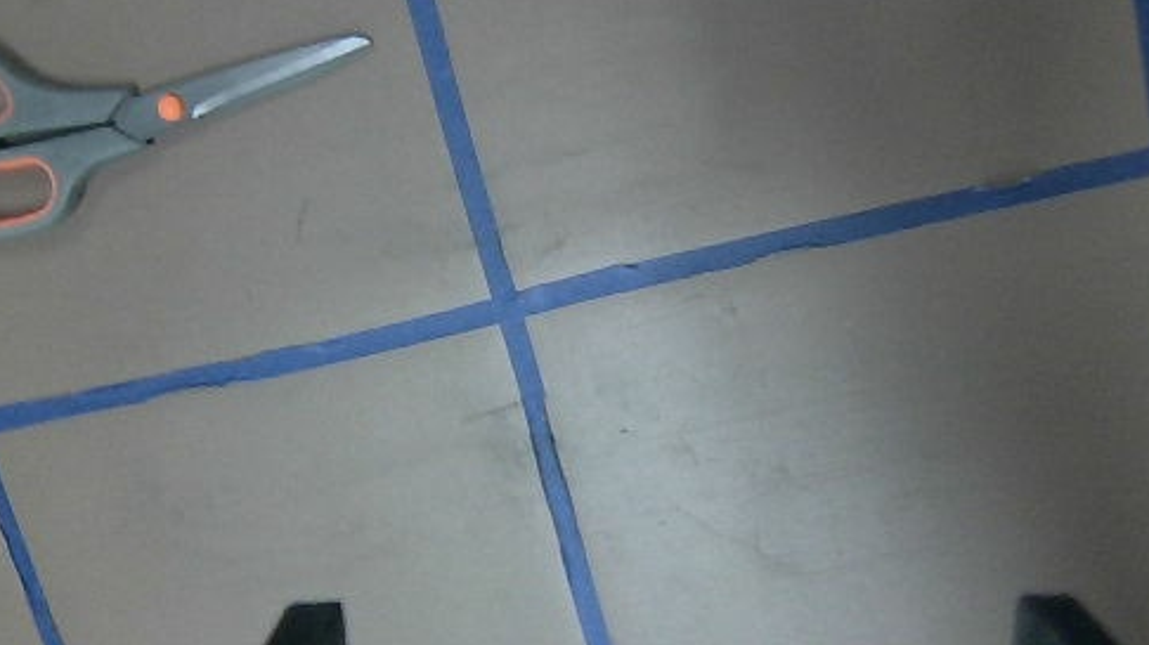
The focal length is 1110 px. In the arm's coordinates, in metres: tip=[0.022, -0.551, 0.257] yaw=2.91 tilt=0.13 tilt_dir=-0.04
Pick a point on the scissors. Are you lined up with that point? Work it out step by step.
Scissors: at (31, 131)
Where the gripper would land: (735, 289)
Gap right in the image ≈ -0.262 m
Gap up in the image ≈ 0.061 m
Image right, in the arm's axes = (cos(yaw), sin(yaw)) = (cos(2.91), sin(2.91)) = (-0.973, 0.230)
Image up, in the arm's axes = (-sin(yaw), cos(yaw)) = (-0.230, -0.973)
Move = gap right × image right + gap up × image up = -0.262 × (-0.973, 0.230) + 0.061 × (-0.230, -0.973) = (0.241, -0.120) m
Target = tip + move = (0.022, -0.551) + (0.241, -0.120) = (0.263, -0.671) m
Length of the move = √(0.241² + (-0.120)²) = 0.269 m
Lined up (within 0.02 m)? 0.269 ≥ 0.02, so no
